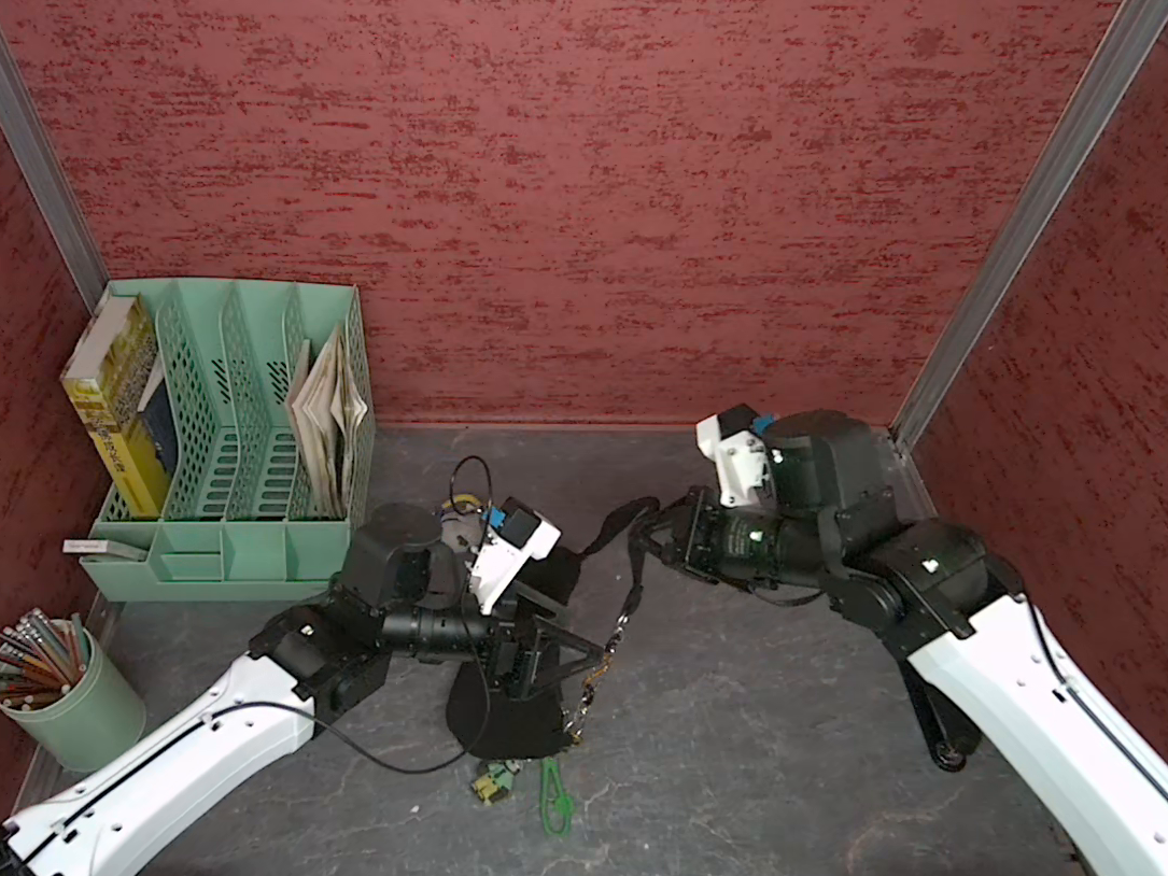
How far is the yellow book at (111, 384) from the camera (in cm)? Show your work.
Actual span ≈ 23.4 cm
Opposite edges: (104, 293), (118, 476)
Span in the image = √((118 - 104)² + (476 - 293)²) = 184 px
Focal length ≈ 780 px
Depth = focal length × actual span / span in the image = 780 × 23.4 / 184 = 99.2 cm
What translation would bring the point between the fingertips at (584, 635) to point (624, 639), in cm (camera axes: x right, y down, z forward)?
4.3, 1.1, 4.0
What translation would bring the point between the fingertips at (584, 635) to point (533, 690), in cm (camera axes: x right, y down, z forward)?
-4.8, 3.3, -6.5
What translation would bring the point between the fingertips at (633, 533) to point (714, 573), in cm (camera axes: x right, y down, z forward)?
4.9, 2.8, -8.6
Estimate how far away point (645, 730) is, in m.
0.925
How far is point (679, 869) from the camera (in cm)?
82.6
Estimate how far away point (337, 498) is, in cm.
106.3
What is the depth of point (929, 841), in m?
0.859
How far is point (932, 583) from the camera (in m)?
0.465
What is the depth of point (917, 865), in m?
0.832
